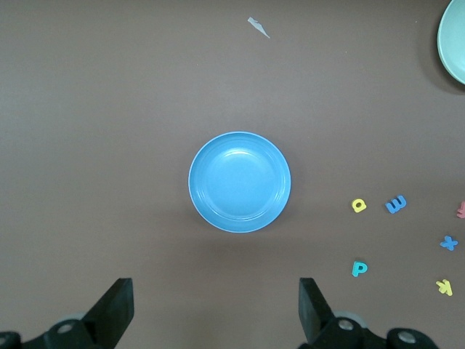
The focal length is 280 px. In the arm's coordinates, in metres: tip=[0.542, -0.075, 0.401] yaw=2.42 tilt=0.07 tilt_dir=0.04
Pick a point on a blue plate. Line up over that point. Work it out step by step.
Blue plate: at (239, 182)
Spot straight below the gripper: (240, 181)
Offset right in the picture ≈ -0.001 m
Offset up in the picture ≈ -0.002 m
Picture right, in the arm's axes = (cos(yaw), sin(yaw)) = (cos(2.42), sin(2.42)) = (-0.751, 0.661)
Picture up, in the arm's axes = (-sin(yaw), cos(yaw)) = (-0.661, -0.751)
Move = offset right * picture right + offset up * picture up = -0.001 * (-0.751, 0.661) + (-0.002) * (-0.661, -0.751) = (0.002, 0.001) m
Goal = tip + move = (0.542, -0.075) + (0.002, 0.001) = (0.544, -0.074) m
Length of the move = sqrt(0.002^2 + 0.001^2) = 0.002 m
Lined up before the move (within 0.02 m)? 0.002 < 0.02, so yes
